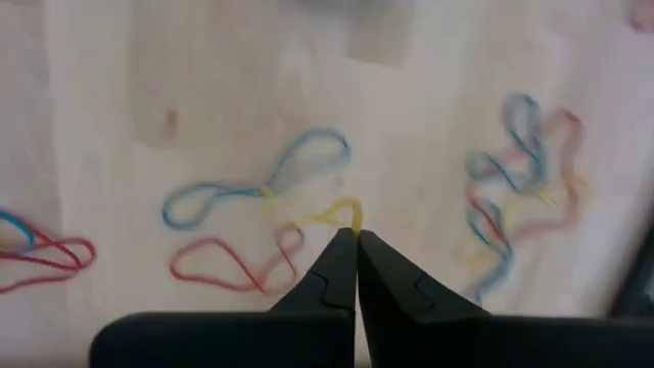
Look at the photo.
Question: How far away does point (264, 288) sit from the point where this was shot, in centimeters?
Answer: 28.0 centimeters.

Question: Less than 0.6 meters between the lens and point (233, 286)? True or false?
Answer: True.

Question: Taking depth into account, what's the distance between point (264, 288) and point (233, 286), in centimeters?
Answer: 2.5 centimeters.

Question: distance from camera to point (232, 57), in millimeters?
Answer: 224 millimeters.

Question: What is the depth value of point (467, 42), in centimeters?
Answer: 25.2 centimeters.

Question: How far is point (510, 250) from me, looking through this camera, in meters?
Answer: 0.320 meters.

